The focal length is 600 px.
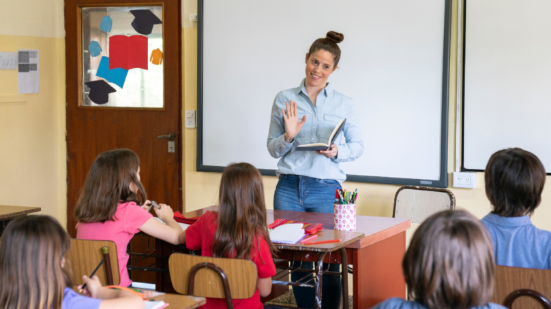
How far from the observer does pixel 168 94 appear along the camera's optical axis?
4410mm

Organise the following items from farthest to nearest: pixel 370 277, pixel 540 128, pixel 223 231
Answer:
pixel 540 128
pixel 370 277
pixel 223 231

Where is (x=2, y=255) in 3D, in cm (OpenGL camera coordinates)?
(-70, -26, -157)

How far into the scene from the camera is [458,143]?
3673 mm

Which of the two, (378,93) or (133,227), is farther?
(378,93)

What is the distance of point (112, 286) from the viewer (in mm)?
1819

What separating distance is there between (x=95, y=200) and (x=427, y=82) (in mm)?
2221

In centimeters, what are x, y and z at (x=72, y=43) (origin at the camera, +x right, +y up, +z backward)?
(-157, 87, -468)

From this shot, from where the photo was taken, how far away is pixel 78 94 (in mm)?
4705

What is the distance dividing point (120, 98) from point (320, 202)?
2296 millimetres

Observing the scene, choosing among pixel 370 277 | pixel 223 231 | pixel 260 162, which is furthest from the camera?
pixel 260 162

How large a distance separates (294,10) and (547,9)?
5.11 ft

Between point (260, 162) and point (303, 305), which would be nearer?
point (303, 305)

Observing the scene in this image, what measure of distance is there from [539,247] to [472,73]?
1.97 m

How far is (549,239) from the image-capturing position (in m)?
1.84

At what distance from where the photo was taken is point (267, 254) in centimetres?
216

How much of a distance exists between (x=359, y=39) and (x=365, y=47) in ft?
0.22

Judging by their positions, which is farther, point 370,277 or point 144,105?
point 144,105

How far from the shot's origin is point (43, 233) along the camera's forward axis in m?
1.56

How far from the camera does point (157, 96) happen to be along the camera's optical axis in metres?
4.48

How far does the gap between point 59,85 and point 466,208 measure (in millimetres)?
3177

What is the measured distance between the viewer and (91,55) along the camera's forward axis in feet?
15.3

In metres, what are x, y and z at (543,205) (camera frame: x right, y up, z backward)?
(1.59, -0.31, -3.54)
